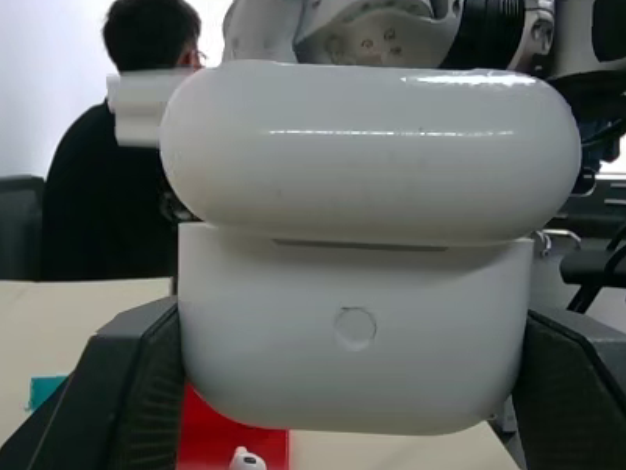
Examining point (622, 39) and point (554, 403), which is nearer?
point (554, 403)

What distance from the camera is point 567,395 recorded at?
0.249 feet

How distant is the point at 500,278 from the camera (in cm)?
8.3

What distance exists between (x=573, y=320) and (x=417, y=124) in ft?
0.116

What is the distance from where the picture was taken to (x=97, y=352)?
73 mm

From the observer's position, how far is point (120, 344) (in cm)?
7.5

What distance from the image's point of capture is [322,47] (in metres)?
0.271

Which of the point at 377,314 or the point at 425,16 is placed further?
the point at 425,16

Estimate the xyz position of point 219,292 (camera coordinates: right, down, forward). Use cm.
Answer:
(-1.3, 0.8, 8.5)

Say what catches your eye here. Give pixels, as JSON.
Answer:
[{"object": "seated person", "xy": [128, 150]}]

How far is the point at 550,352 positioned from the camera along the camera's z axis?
0.267ft

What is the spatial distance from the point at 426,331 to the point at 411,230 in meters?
0.015

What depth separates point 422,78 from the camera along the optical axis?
78mm

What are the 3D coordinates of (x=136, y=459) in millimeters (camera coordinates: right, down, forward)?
(-20, 25, 66)

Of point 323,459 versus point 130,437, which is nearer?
point 130,437

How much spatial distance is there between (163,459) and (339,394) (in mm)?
25

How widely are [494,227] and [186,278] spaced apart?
43 millimetres

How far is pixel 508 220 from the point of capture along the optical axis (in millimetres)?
77
